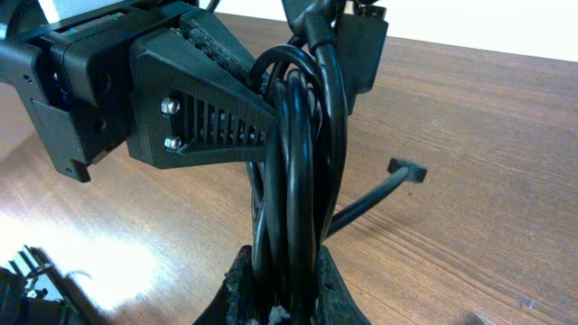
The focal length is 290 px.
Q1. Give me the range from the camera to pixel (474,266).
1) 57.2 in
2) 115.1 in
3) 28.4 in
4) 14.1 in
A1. 4

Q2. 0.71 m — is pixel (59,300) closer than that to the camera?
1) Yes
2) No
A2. 1

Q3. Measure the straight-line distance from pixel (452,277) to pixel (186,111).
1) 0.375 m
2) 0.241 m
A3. 1

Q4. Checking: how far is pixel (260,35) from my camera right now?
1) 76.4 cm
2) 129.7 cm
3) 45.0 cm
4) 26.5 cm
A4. 1

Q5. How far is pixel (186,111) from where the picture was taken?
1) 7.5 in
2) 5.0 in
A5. 2

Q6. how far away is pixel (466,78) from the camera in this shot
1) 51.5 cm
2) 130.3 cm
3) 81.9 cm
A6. 1

